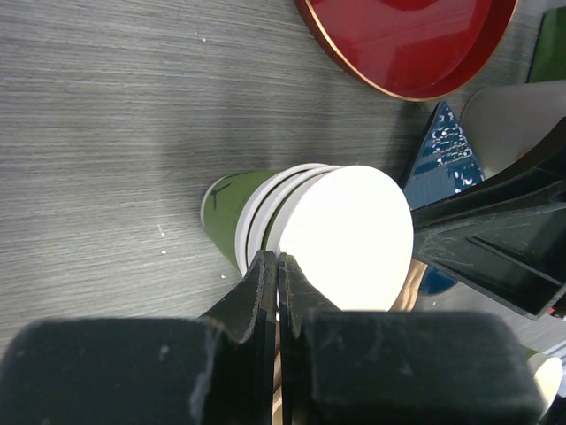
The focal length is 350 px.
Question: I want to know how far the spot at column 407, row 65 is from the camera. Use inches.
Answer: roughly 14 in

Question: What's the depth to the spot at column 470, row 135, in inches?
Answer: roughly 16 in

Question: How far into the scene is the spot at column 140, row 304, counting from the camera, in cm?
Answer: roughly 27 cm

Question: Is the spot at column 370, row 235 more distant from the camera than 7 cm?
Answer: yes

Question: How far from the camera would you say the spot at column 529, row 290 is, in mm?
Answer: roughly 188 mm

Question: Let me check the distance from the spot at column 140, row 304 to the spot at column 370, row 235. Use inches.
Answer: roughly 8 in

